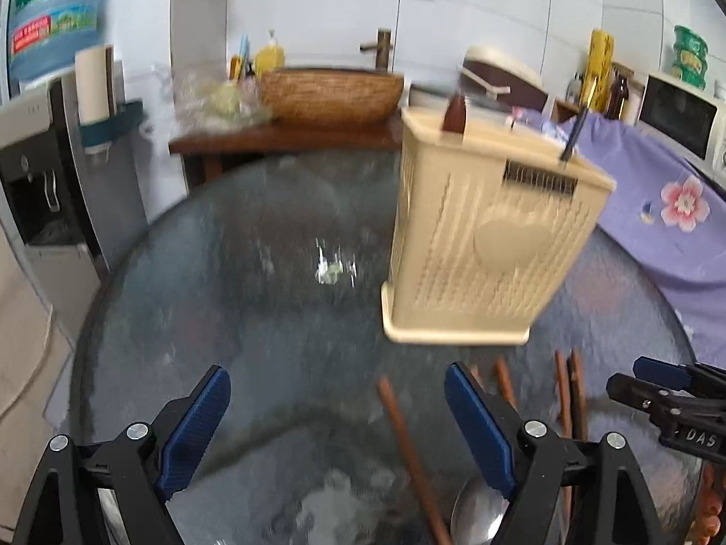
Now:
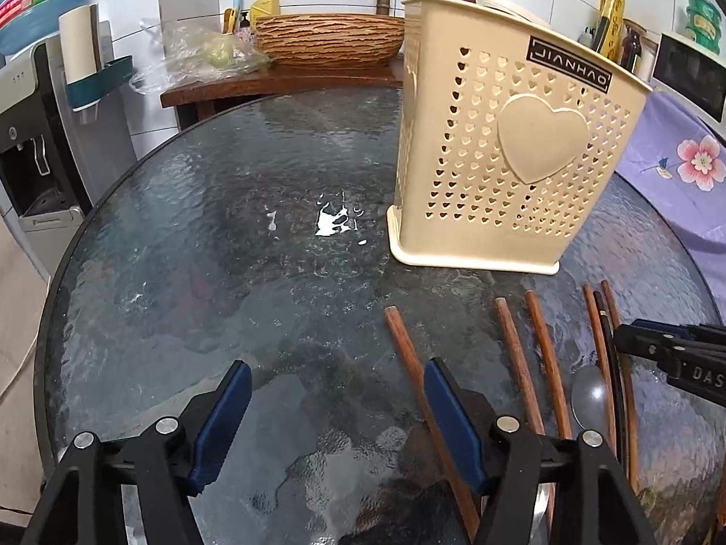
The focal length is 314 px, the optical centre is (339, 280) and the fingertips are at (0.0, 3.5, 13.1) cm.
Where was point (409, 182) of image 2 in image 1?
[400, 275]
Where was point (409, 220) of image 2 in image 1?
[400, 301]
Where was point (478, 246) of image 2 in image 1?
[458, 321]
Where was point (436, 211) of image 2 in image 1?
[422, 296]
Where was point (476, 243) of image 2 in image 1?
[456, 319]
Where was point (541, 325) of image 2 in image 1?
[509, 393]
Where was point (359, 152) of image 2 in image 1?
[357, 214]
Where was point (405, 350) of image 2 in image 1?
[393, 413]
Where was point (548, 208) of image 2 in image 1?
[517, 289]
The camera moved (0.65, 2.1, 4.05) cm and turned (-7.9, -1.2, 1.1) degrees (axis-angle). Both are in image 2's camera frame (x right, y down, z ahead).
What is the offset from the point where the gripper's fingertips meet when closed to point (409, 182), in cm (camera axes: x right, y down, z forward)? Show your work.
In image 1: (400, 275)
Lens distortion: too large to triangulate
Depth by eye ≈ 15.8 cm
Right of the camera ≈ 3.7 cm
Down from the camera ≈ -5.2 cm
From the fingertips = (right, down, depth) - fingertips = (3.7, -5.2, 15.8) - (0.0, 3.5, 13.1) = (3.7, -8.7, 2.7) cm
Between the fingers? no
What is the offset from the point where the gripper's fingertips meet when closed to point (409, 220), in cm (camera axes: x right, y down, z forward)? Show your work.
In image 1: (400, 301)
Lens distortion: too large to triangulate
Depth by eye ≈ 17.5 cm
Right of the camera ≈ 4.0 cm
Down from the camera ≈ -3.5 cm
From the fingertips = (right, down, depth) - fingertips = (4.0, -3.5, 17.5) - (0.0, 3.5, 13.1) = (4.0, -7.0, 4.4) cm
Between the fingers? no
